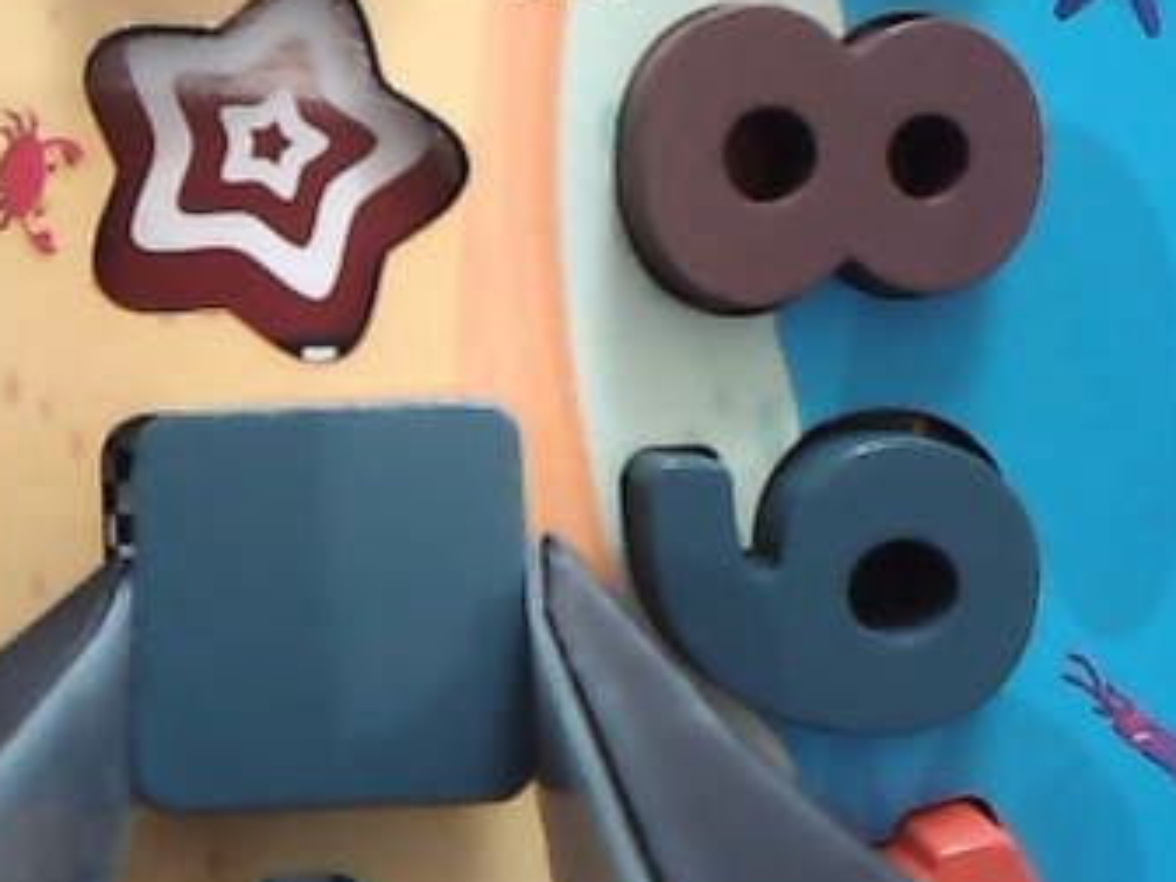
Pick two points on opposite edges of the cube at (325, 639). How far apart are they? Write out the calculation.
Physical size ≈ 3.1 cm
Edge pixels: (316, 410), (332, 806)
Apparent size = √((332 - 316)² + (806 - 410)²) = 396 px
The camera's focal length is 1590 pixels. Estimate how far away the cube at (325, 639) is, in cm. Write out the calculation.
Depth = focal length · physical size / apparent size = 1590 · 3.1 / 396 = 12.4 cm
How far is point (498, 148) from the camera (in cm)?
14.6
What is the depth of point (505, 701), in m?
0.125
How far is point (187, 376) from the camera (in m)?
0.145
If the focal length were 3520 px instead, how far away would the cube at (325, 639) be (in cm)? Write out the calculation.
Depth = focal length · physical size / apparent size = 3520 · 3.1 / 396 = 27.6 cm
